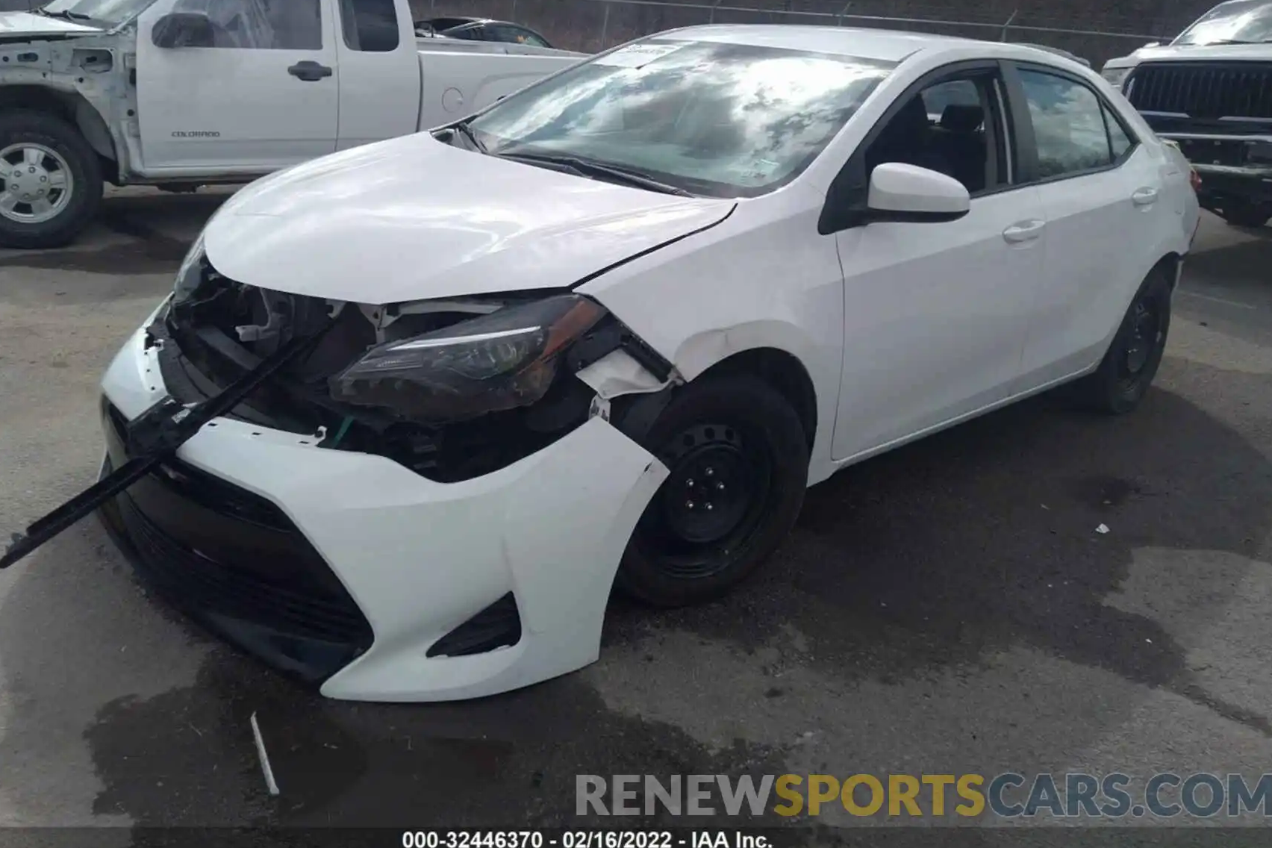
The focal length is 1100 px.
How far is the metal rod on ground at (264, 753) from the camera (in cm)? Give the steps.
Edges: (250, 714), (275, 796)
True span ≈ 19.8 cm
Apparent span = √((275 - 250)² + (796 - 714)²) = 86 px
Depth = focal length · true span / apparent span = 1100 · 19.8 / 86 = 253.3 cm
